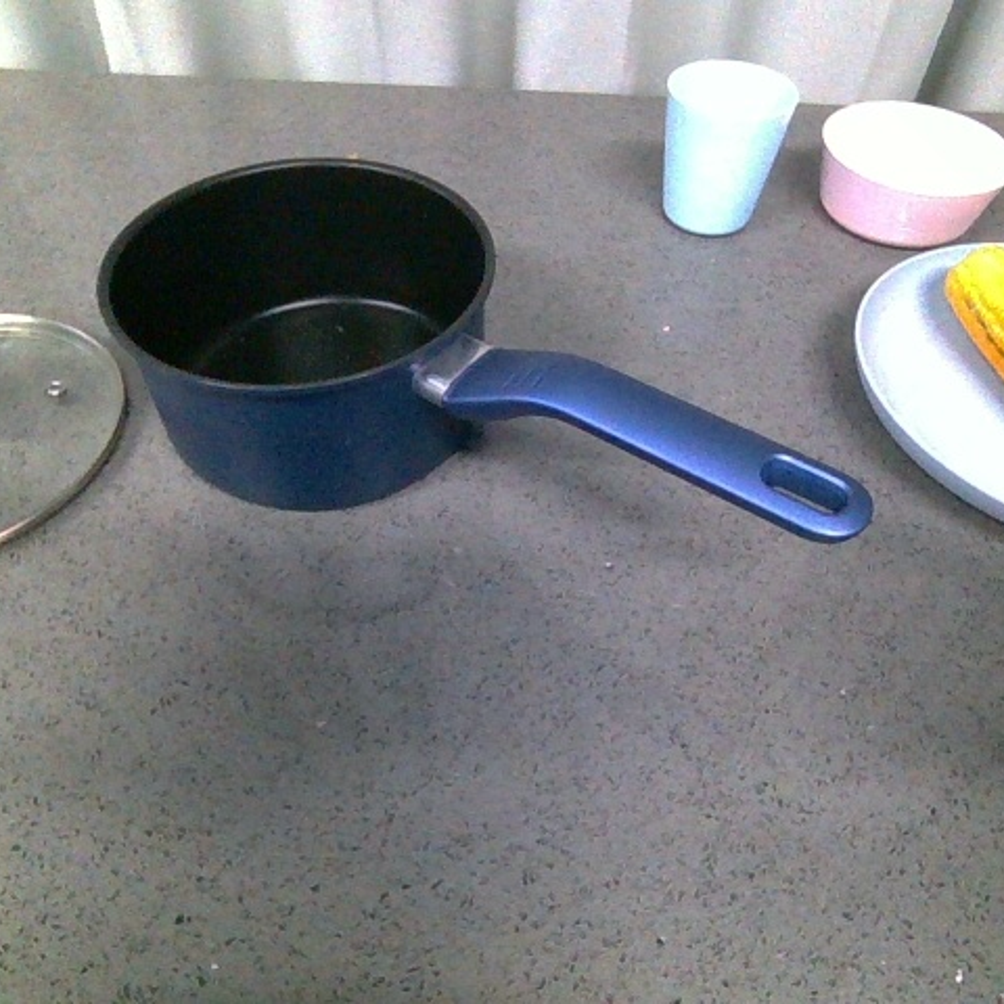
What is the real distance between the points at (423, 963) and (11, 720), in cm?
18.5
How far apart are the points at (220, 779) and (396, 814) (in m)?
0.07
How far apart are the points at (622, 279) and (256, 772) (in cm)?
35.0
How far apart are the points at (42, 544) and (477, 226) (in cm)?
24.8
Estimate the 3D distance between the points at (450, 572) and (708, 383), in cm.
18.7
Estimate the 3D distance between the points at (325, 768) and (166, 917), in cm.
6.9
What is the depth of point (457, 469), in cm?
39.9
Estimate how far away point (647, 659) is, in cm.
33.8
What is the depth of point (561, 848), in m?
0.29
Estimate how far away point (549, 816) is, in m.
0.30
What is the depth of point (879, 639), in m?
0.35
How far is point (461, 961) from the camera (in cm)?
26.7
